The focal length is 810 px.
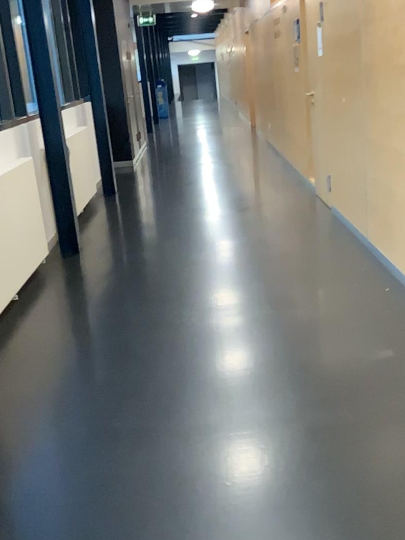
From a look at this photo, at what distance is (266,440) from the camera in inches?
122

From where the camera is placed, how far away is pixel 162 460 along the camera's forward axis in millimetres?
3017

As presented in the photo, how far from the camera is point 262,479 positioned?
111 inches

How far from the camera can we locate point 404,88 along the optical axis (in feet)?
15.0

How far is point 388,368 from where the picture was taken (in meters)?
3.67

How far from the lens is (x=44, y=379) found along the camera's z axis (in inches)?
156

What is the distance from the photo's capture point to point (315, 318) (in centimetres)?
444

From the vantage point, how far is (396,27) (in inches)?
183

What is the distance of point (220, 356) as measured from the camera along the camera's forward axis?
4001 mm
